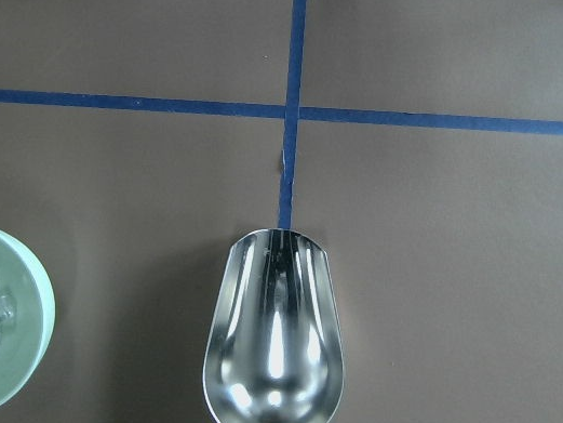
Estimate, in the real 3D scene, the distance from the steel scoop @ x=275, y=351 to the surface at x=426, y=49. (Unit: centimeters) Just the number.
25.1
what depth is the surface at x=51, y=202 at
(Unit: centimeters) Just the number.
38.7
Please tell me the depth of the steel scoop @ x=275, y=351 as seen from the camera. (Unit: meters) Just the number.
0.360
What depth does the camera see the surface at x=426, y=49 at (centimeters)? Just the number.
37.7
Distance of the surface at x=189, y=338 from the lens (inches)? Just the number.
15.3
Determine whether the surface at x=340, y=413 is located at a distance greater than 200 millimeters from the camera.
Yes
